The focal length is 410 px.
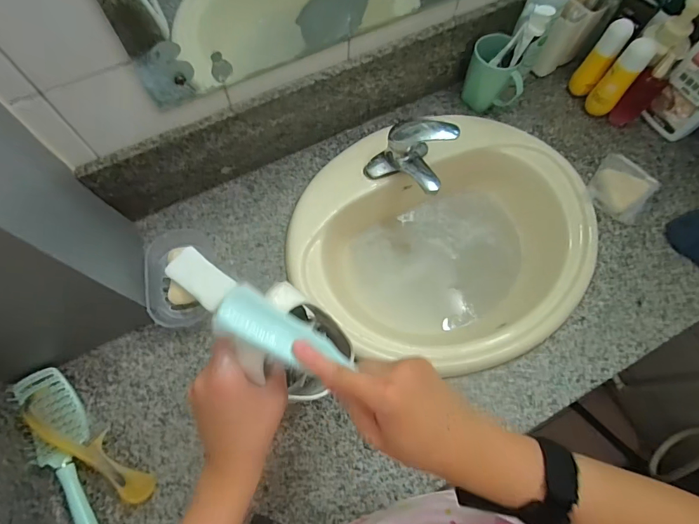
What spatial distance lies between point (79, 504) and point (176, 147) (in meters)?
0.497

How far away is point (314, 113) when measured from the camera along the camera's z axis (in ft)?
2.245

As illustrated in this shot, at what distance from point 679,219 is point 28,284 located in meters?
0.983

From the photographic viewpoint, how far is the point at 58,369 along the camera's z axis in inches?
22.82

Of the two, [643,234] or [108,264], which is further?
[643,234]

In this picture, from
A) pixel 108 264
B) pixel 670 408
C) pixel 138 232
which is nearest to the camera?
pixel 108 264

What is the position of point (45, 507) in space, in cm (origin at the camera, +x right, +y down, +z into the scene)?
(-39.5, 31.8, 51.6)

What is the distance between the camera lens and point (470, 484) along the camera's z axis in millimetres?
311

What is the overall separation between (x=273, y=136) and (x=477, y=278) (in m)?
0.447

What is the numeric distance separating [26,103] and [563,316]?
76.7 centimetres

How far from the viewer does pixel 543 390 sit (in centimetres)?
60.4

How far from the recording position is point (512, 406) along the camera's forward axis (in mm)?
595

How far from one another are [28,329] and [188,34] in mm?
631

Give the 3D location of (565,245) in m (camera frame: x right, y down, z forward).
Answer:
(0.358, -0.027, 0.684)

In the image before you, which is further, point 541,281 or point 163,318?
point 541,281

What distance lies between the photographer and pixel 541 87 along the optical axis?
2.616 feet

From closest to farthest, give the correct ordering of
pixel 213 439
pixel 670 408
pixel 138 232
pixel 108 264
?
pixel 213 439 < pixel 108 264 < pixel 138 232 < pixel 670 408

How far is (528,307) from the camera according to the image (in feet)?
2.158

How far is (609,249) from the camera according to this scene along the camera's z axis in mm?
681

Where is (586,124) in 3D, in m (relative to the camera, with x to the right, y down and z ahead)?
(0.440, -0.256, 0.766)

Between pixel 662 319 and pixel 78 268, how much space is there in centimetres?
80.8

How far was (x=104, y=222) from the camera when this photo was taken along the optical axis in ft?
1.877

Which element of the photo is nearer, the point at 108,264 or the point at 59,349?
the point at 108,264
